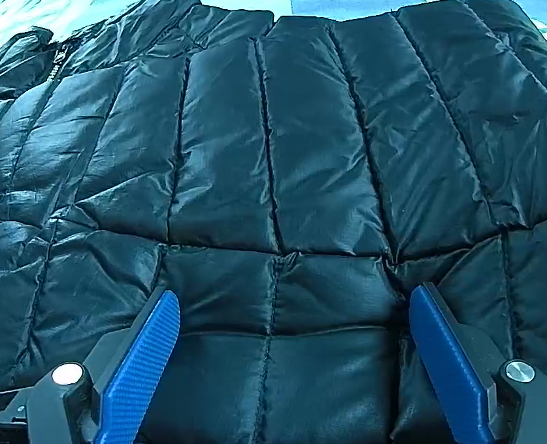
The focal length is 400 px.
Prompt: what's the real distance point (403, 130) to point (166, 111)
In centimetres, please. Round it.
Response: I get 11 cm.

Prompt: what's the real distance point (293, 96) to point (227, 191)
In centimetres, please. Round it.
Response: I get 6 cm.

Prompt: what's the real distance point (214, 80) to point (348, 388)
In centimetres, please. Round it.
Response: I get 15 cm.

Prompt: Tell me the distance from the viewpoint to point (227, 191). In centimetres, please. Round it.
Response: Roughly 15 cm.

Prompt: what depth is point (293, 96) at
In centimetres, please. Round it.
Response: Somewhere near 17 cm.

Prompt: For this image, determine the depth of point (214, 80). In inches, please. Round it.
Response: Its depth is about 7 in.

